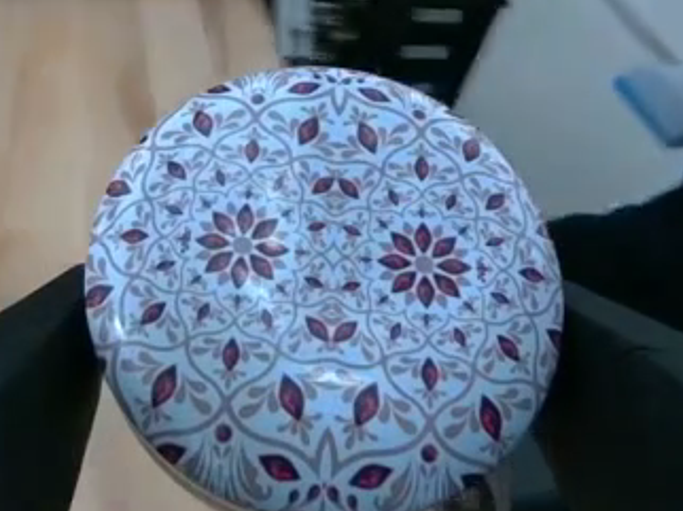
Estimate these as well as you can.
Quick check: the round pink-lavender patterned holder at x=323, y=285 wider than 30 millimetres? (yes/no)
yes
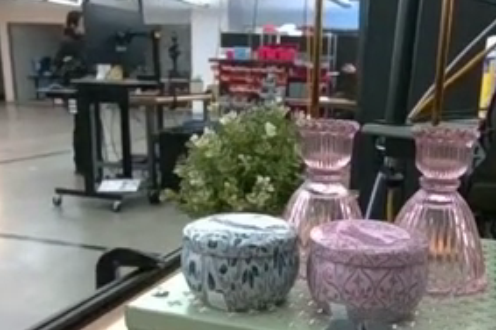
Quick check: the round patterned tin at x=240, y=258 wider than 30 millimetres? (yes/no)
yes
